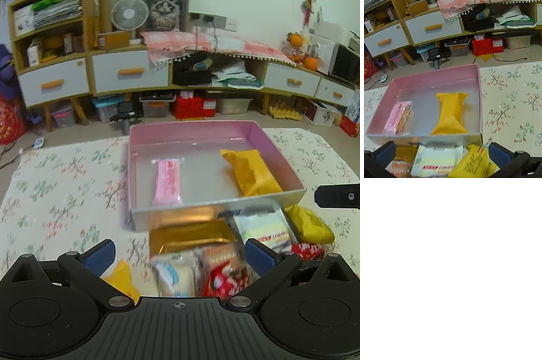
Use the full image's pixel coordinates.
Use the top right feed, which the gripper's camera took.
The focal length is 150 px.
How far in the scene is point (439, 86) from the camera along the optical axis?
399mm

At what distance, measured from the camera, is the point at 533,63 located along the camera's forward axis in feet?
1.29

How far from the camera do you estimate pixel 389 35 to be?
0.97 metres

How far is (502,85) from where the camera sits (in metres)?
0.35

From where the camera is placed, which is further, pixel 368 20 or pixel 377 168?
pixel 368 20

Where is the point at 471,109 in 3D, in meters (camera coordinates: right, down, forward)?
(0.040, 0.045, 0.316)

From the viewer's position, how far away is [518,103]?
0.989 ft

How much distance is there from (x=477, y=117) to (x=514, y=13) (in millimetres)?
915

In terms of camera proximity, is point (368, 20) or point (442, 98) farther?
point (368, 20)

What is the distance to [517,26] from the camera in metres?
0.87

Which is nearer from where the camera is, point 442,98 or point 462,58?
point 442,98

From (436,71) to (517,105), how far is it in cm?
21.9

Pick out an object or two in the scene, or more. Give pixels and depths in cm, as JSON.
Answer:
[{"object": "yellow snack packet", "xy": [450, 114], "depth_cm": 26.1}, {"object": "pink box", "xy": [435, 77], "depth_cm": 39.5}, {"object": "pale packet", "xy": [436, 160], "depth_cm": 22.9}, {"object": "pink snack packet", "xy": [399, 116], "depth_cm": 31.5}]

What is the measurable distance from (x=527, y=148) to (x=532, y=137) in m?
0.03

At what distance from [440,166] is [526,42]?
111.2cm

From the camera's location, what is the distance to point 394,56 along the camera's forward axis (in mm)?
1164

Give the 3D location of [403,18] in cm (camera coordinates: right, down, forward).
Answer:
(-33.8, -51.1, 92.5)

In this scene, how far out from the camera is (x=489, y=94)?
1.118 ft
